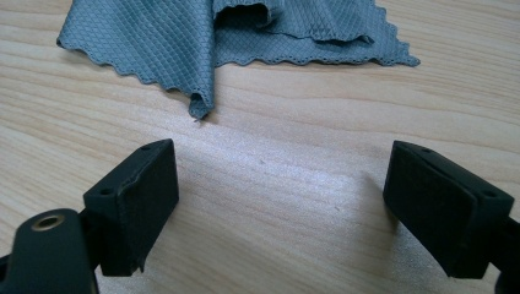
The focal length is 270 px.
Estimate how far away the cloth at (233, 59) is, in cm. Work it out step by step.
Real span ~ 16.1 cm
Edge pixels: (91, 59), (417, 59)
Span in the image = 417 - 91 = 326 px
Depth = focal length * real span / span in the image = 270 * 16.1 / 326 = 13.3 cm
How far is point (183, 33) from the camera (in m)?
0.126
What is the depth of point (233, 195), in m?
0.101
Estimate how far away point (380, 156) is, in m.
0.109
